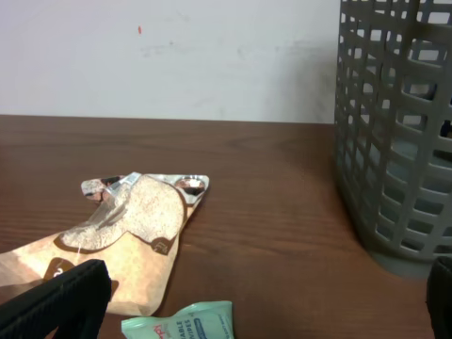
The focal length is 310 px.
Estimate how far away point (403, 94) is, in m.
0.212
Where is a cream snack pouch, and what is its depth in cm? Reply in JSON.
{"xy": [126, 235], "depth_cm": 31.0}
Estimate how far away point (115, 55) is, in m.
0.552
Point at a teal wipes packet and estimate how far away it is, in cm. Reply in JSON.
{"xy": [201, 321], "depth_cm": 22.6}
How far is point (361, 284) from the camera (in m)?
0.294
